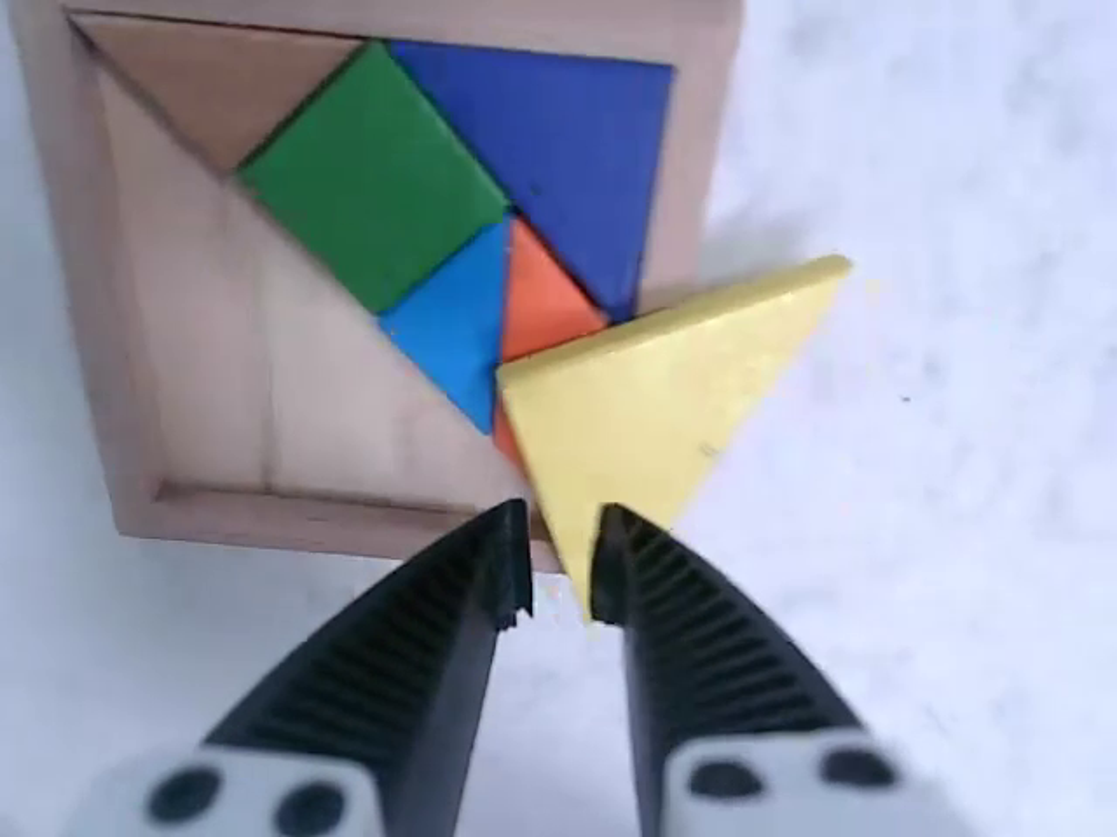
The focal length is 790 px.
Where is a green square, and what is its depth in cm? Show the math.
Location: (367, 175)
Endpoints: (301, 241), (443, 123)
Size in the image = sqrt((443 - 301)**2 + (241 - 123)**2) = 185 px
Actual size ~ 3.6 cm
Depth = focal length * actual size / size in the image = 790 * 3.6 / 185 = 15.4 cm
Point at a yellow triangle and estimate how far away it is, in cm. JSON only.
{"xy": [622, 414], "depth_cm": 16.8}
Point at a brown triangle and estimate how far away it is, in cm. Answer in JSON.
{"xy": [222, 82], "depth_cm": 14.2}
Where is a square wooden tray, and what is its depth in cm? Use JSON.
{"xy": [262, 419], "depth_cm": 17.8}
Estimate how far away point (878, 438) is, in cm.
17.0
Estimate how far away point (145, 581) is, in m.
0.206
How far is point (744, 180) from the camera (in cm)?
14.5
